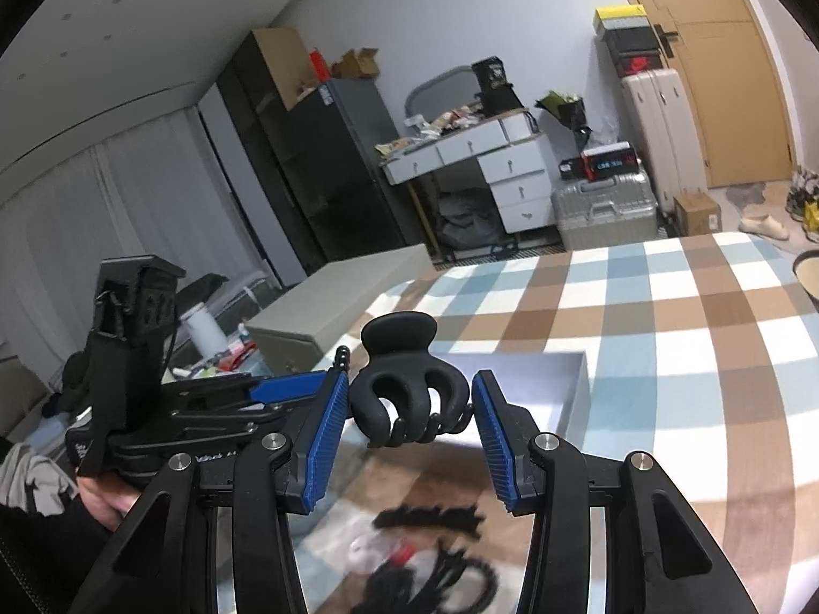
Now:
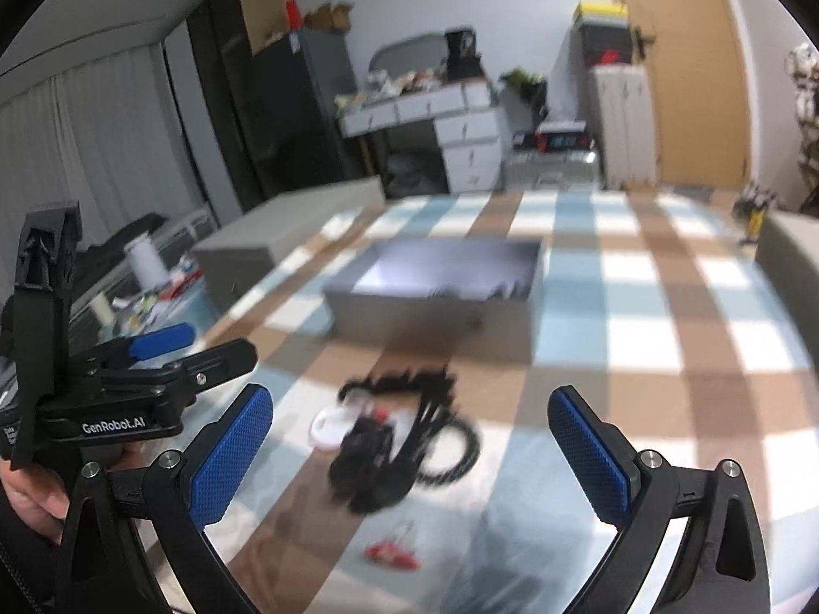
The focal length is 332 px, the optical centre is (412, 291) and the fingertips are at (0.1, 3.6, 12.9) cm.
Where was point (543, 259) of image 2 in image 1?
[587, 365]
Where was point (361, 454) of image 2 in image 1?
[388, 587]
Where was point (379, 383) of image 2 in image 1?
[412, 514]
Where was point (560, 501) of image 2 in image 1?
out of view
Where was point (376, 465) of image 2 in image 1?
[399, 596]
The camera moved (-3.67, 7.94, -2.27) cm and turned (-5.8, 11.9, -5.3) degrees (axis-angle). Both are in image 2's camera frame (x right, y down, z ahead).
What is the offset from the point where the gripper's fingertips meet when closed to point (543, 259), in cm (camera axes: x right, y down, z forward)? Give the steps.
Same point in image 1: (587, 365)
Lens distortion: too large to triangulate
Depth ≈ 26.2 cm
Right of the camera ≈ 11.0 cm
Down from the camera ≈ -2.7 cm
From the fingertips = (right, down, depth) − fingertips = (11.0, -2.7, 26.2) − (0.1, 3.6, 12.9) = (10.9, -6.3, 13.3) cm
If I closed now, would that point be between the fingertips? no
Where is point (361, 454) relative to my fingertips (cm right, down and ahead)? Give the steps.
Same point in image 1: (388, 587)
Lens distortion: too large to triangulate
Depth ≈ 15.6 cm
Right of the camera ≈ -2.6 cm
Down from the camera ≈ 8.5 cm
From the fingertips = (right, down, depth) − fingertips = (-2.6, 8.5, 15.6) − (0.1, 3.6, 12.9) = (-2.7, 4.9, 2.7) cm
If I closed now, would that point be between the fingertips? no
